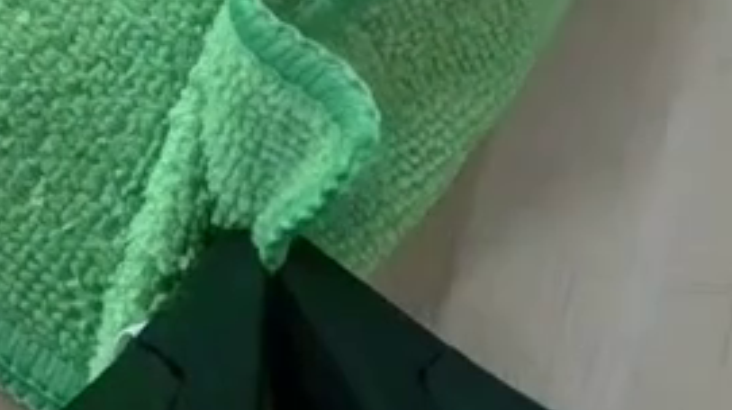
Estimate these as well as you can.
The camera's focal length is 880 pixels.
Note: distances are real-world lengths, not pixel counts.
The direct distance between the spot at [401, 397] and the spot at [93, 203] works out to 5.4 centimeters.
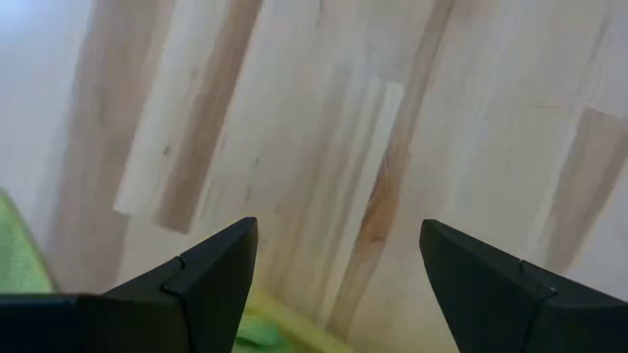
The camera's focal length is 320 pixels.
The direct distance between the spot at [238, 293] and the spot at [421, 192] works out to 11.3 centimeters.
